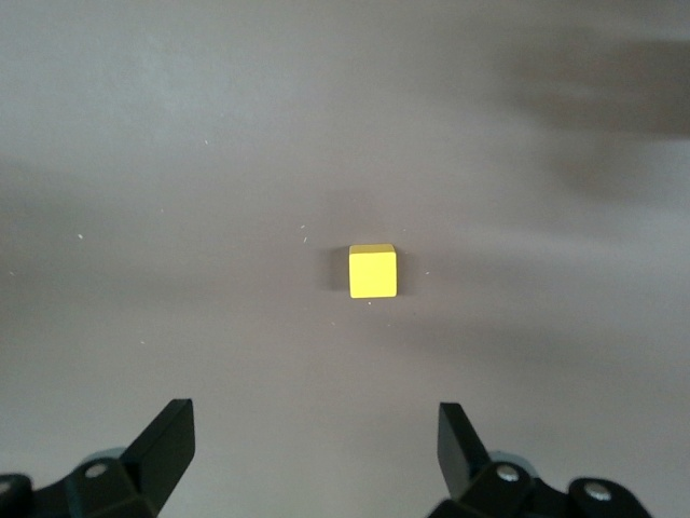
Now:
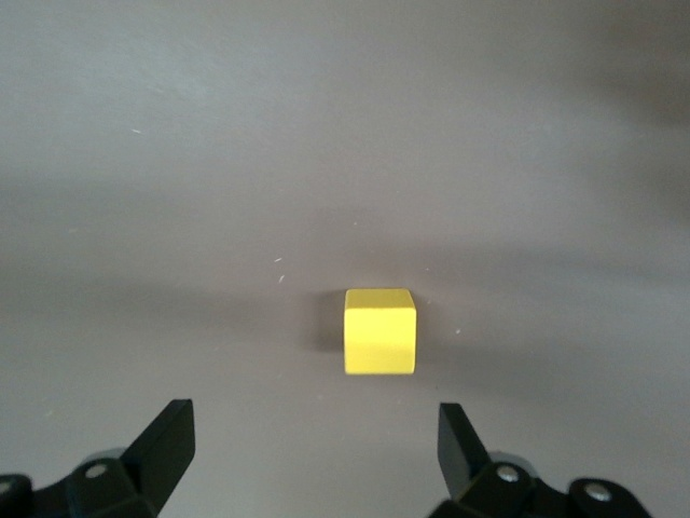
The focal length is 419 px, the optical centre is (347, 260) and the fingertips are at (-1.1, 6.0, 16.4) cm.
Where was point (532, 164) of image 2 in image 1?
[472, 157]
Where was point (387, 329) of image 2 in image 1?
[377, 266]
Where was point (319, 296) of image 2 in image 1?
[331, 250]
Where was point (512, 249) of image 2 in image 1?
[463, 216]
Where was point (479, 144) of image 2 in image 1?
[435, 143]
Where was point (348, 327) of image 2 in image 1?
[352, 268]
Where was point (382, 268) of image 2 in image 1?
[373, 230]
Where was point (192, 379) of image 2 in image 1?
[230, 326]
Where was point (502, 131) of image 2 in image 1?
[451, 134]
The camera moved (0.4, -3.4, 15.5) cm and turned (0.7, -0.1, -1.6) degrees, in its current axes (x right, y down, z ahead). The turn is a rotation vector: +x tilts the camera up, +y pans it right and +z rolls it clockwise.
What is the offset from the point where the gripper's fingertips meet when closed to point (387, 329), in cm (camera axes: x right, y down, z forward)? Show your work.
Same point in image 1: (377, 266)
Lens distortion: small
With the camera's turn undone = (377, 266) rotated by (-0.7, 0.1, 1.6) degrees = (377, 272)
Shift in y = 272 - 329 = -57 px
Pixels from centre = 272 - 260 = 12 px
Depth = (focal length * move down - pixels from centre * move ahead) / shift = (419 * (-3.4) - 12 * 15.5) / (-57) = (-1424.6 - 186) / (-57) = -1610.6 / (-57) = 28.3 cm
Right of the camera = (x - centre x) * depth / focal length = (387 - 347) * 28.3 / 419 = 2.7 cm
Down from the camera = (y - centre y) * depth / focal length = (329 - 260) * 28.3 / 419 = 4.7 cm
Offset = (right, down, depth) - fingertips = (2.7, 4.7, 28.3) - (-1.1, 6.0, 16.4) = (3.8, -1.3, 11.9) cm
Between the fingers? no
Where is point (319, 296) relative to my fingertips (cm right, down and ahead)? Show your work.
Same point in image 1: (331, 250)
Lens distortion: small
With the camera's turn undone = (331, 250) rotated by (-0.7, 0.1, 1.6) degrees = (332, 255)
Shift in y = 255 - 296 = -41 px
Pixels from centre = 255 - 260 = -5 px
Depth = (focal length * move down - pixels from centre * move ahead) / shift = (419 * (-3.4) - (-5) * 15.5) / (-41) = (-1424.6 - (-77.5)) / (-41) = -1347.1 / (-41) = 32.9 cm
Right of the camera = (x - centre x) * depth / focal length = (319 - 347) * 32.9 / 419 = -2.2 cm
Down from the camera = (y - centre y) * depth / focal length = (296 - 260) * 32.9 / 419 = 2.8 cm
Offset = (right, down, depth) - fingertips = (-2.2, 2.8, 32.9) - (-1.1, 6.0, 16.4) = (-1.1, -3.2, 16.5) cm
Between the fingers? no
